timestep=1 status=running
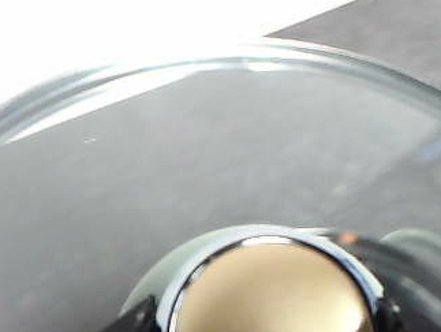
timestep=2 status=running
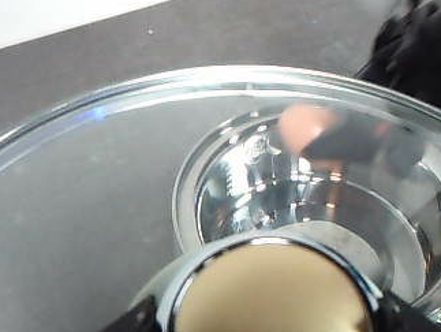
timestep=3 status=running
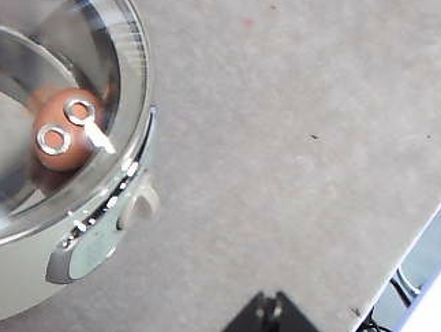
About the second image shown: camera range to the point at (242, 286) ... 112 mm
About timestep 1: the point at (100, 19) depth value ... 727 mm
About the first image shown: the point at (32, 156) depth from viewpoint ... 722 mm
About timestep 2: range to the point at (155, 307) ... 123 mm
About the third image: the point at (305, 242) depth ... 502 mm
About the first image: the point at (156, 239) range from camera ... 632 mm
